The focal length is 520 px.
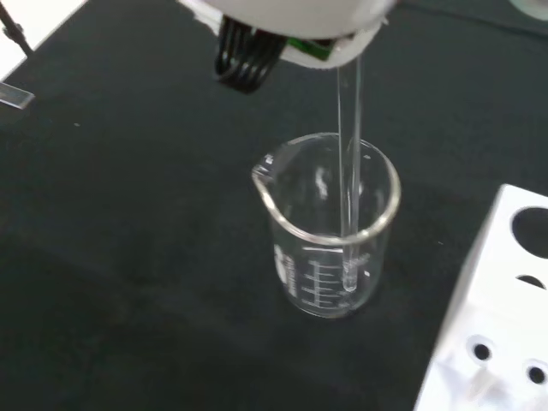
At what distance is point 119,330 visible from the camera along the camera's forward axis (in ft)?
1.078

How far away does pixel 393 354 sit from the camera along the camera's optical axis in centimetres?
31.0

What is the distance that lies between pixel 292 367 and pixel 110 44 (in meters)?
0.346

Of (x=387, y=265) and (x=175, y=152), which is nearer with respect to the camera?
(x=387, y=265)

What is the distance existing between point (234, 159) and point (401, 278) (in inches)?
6.06

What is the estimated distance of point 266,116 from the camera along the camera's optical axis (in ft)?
1.398

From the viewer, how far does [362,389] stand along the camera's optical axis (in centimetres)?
30.0

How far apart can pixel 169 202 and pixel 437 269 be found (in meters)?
0.192

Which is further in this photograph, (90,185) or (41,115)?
(41,115)

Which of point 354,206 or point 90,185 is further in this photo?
point 90,185

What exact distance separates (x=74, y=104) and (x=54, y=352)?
21.8 cm

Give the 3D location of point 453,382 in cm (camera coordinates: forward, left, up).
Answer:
(29.6, -9.9, -9.9)

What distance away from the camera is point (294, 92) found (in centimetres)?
44.0

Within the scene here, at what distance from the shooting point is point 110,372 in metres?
0.314

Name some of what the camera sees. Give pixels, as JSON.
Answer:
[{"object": "glass rod", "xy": [349, 171]}]

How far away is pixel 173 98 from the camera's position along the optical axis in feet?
1.455

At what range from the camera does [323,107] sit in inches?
16.85

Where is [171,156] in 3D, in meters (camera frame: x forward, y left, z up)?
(0.408, 0.082, 0.039)
